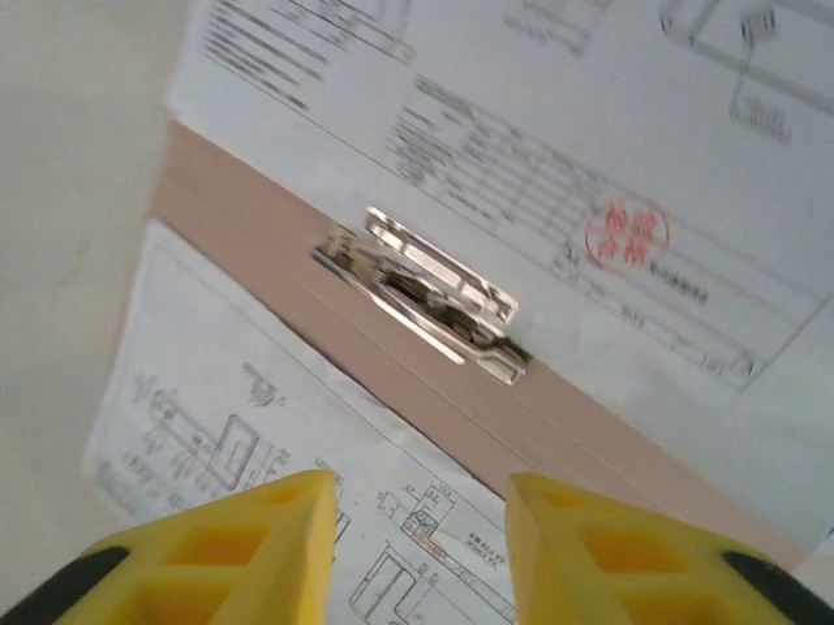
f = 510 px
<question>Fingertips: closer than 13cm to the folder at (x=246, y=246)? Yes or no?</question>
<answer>No.</answer>
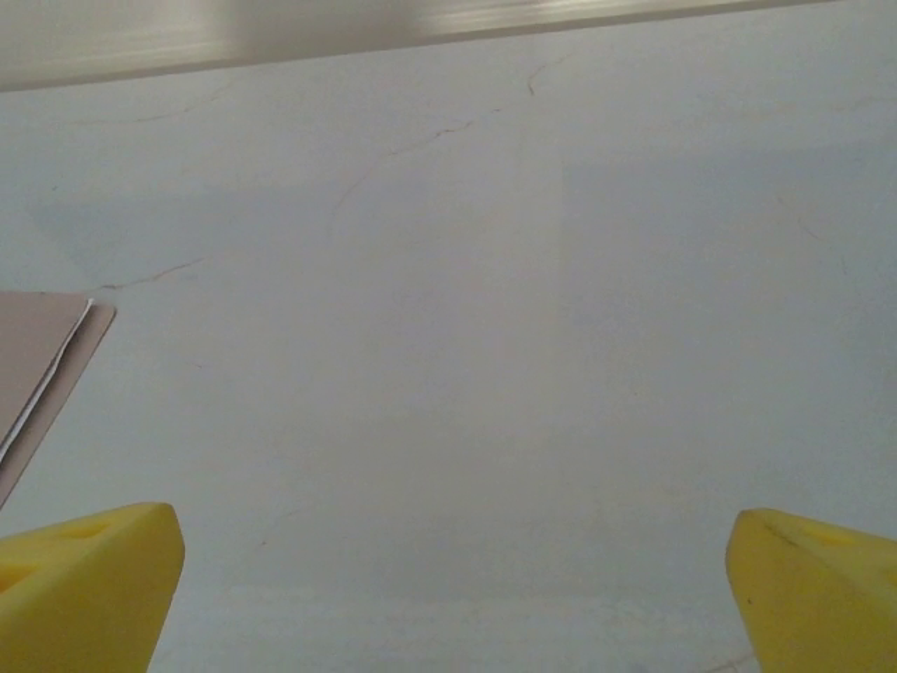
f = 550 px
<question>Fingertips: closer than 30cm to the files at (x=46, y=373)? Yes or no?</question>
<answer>Yes.</answer>
